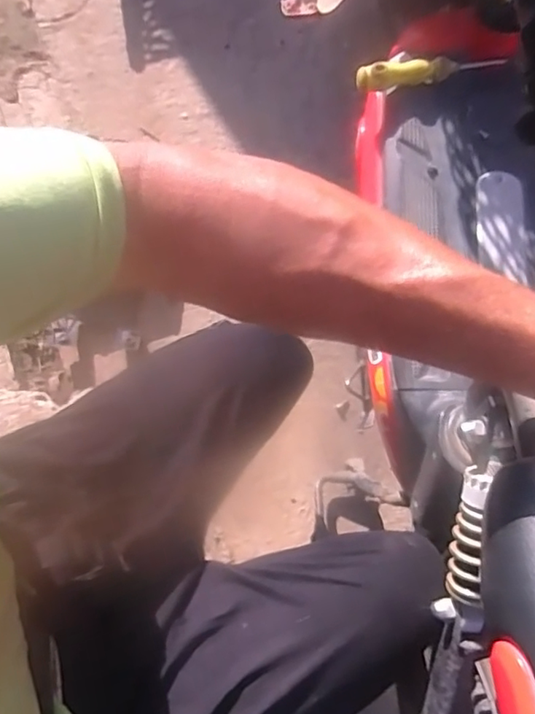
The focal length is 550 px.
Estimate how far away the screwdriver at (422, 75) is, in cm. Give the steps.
Edge pixels: (355, 87), (508, 59)
Actual size parallel to the image plane ≈ 18.7 cm
Size in pixels = √((508 - 355)² + (87 - 59)²) = 156 px
Distance = focal length · actual size / size in pixels = 550 · 18.7 / 156 = 65.9 cm
